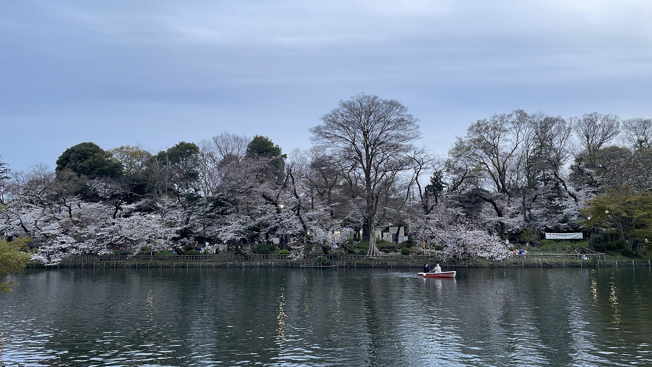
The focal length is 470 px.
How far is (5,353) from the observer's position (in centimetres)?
1761

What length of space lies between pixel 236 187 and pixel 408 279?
1050 inches

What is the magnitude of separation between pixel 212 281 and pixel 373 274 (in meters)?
15.4

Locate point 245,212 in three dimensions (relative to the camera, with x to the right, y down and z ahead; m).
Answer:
(-10.12, 3.69, 58.81)

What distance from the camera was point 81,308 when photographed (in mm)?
27109

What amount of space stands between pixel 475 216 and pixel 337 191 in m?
22.2

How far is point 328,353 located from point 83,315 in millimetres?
15144

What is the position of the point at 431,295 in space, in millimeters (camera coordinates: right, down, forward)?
(7096, 7537, 31344)

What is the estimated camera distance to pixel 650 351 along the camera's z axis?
17.2 metres

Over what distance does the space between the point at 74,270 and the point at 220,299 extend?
30.1 metres

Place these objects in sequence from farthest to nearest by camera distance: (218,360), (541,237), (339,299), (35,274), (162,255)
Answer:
(541,237)
(162,255)
(35,274)
(339,299)
(218,360)

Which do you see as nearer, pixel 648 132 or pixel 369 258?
pixel 369 258

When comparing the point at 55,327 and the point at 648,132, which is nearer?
the point at 55,327

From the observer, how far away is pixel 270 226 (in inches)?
2309

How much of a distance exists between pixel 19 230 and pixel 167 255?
18.1 meters

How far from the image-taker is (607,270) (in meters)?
46.7

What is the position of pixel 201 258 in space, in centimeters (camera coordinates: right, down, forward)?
(-1466, 887, 5497)

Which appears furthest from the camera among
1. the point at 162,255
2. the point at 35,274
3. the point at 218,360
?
the point at 162,255

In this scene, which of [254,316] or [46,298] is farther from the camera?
[46,298]

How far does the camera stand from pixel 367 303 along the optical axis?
2886 cm

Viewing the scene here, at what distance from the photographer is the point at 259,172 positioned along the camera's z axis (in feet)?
206

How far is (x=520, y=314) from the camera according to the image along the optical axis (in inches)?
969

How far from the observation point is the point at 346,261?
174 ft
